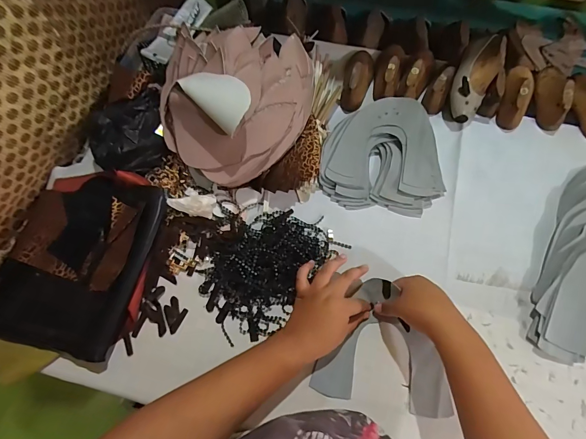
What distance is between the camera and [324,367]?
435 millimetres

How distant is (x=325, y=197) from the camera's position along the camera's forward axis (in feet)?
1.78

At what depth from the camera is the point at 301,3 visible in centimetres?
79.0

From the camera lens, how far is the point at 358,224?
1.714 feet

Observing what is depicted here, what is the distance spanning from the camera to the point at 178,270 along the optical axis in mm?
490

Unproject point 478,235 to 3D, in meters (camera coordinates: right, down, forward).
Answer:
(0.280, 0.024, 0.508)

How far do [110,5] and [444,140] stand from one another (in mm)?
598

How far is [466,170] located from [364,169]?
16.6cm

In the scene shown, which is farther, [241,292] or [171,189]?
[171,189]

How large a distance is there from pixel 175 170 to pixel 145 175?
0.05 metres

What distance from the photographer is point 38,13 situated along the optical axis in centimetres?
43.5

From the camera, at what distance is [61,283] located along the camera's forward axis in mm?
466

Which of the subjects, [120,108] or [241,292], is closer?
[241,292]

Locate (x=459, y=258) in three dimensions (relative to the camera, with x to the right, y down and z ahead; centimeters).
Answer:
(24.5, 5.7, 49.5)

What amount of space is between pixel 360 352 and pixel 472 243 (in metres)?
0.24

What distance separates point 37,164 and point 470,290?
0.68 m

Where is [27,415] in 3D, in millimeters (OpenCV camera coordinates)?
(-549, 405, 697)

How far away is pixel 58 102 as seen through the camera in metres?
0.52

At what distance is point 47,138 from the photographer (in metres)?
0.52

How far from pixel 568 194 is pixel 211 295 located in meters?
0.56
